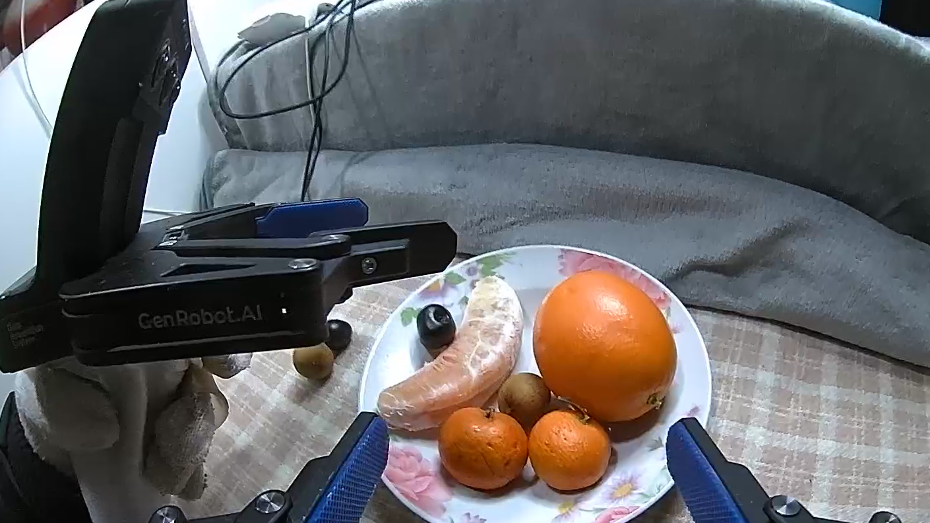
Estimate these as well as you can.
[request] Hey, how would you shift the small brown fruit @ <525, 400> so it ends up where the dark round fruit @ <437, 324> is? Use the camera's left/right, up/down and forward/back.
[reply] 48 millimeters to the left, 36 millimeters up, 26 millimeters forward
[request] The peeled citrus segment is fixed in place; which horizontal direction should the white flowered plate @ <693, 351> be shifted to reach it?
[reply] Left
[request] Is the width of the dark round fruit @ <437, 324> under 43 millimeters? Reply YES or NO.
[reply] YES
